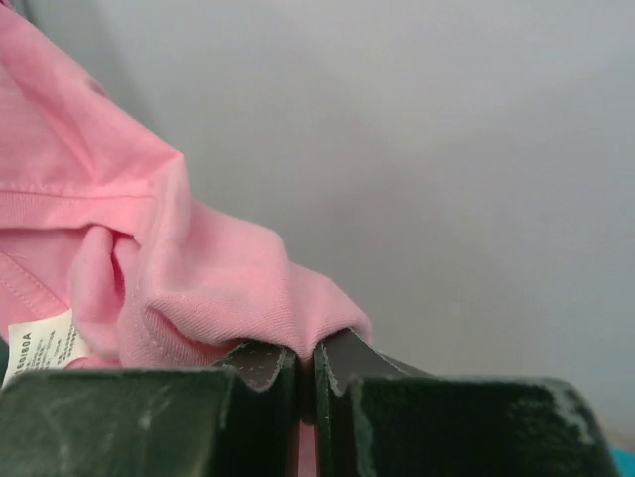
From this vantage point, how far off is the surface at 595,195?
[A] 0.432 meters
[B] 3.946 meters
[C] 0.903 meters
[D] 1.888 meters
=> [A]
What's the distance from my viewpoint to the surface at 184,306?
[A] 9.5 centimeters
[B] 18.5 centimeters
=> [A]
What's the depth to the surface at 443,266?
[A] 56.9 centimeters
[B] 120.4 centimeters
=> [A]
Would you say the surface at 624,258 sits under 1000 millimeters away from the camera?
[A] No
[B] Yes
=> [B]
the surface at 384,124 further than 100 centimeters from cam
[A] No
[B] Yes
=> [A]
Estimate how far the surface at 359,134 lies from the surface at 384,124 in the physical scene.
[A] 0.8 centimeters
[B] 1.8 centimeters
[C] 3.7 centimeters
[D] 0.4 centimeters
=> [C]
